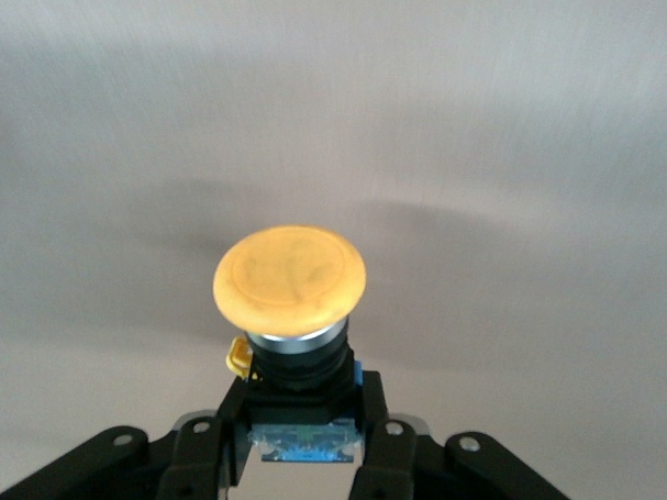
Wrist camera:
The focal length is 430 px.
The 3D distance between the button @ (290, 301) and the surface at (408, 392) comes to 14.8 cm.
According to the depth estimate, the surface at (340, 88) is 17.1 cm from the camera.
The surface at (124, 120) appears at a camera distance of 17.9 cm.
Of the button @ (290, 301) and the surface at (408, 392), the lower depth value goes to the button @ (290, 301).
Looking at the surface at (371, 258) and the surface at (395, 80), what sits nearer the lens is the surface at (395, 80).
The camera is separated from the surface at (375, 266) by 19.9 cm.
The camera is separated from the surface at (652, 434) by 22.9 cm.
